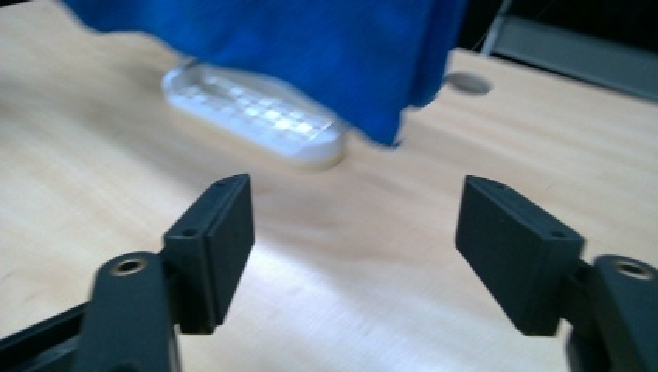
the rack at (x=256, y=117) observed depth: 10.6 in
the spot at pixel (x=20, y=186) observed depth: 8.6 in
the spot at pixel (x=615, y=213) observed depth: 9.4 in
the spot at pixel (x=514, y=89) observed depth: 14.4 in
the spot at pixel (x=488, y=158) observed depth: 10.8 in
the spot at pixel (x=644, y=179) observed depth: 10.6 in
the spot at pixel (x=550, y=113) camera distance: 13.1 in
